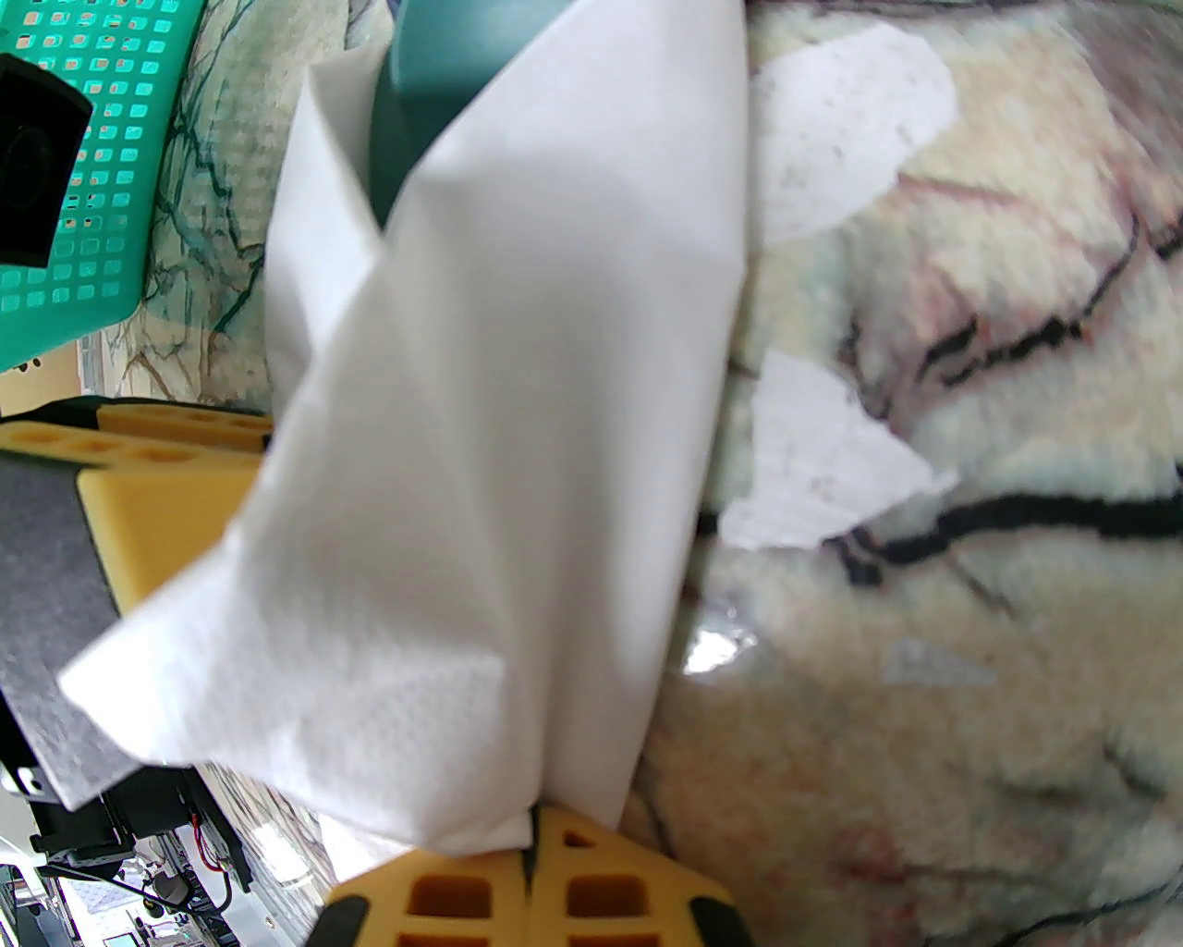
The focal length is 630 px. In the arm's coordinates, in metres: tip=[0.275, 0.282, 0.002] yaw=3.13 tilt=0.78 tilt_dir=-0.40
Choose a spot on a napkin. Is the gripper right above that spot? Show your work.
Napkin: pixel (420, 636)
Going straight down, the gripper lands at: (555, 783)
Error right in the picture ≈ 0.007 m (measured parallel to the ground, though from here the point appears left of the landing spot)
Error up in the picture ≈ 0.039 m
Picture right, in the arm's axes = (cos(yaw), sin(yaw)) = (cos(3.13), sin(3.13)) = (-1.000, 0.012)
Picture up, in the arm's axes = (-sin(yaw), cos(yaw)) = (-0.012, -1.000)
Move = error right × picture right + error up × picture up = 0.007 × (-1.000, 0.012) + 0.039 × (-0.012, -1.000) = (-0.007, -0.039) m
Target = tip + move = (0.275, 0.282) + (-0.007, -0.039) = (0.268, 0.243) m
Length of the move = √((-0.007)² + (-0.039)²) = 0.040 m
Lined up (within 0.02 m)? 0.040 ≥ 0.02, so no
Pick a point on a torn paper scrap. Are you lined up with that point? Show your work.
Torn paper scrap: pixel (844, 110)
Going straight down, the gripper lands at: (555, 783)
Error right in the picture ≈ 0.038 m
Error up in the picture ≈ 0.092 m
Picture right, in the arm's axes = (cos(yaw), sin(yaw)) = (cos(3.13), sin(3.13)) = (-1.000, 0.012)
Picture up, in the arm's axes = (-sin(yaw), cos(yaw)) = (-0.012, -1.000)
Move = error right × picture right + error up × picture up = 0.038 × (-1.000, 0.012) + 0.092 × (-0.012, -1.000) = (-0.039, -0.092) m
Target = tip + move = (0.275, 0.282) + (-0.039, -0.092) = (0.236, 0.190) m
Length of the move = √((-0.039)² + (-0.092)²) = 0.100 m
Lined up (within 0.02 m)? 0.100 ≥ 0.02, so no
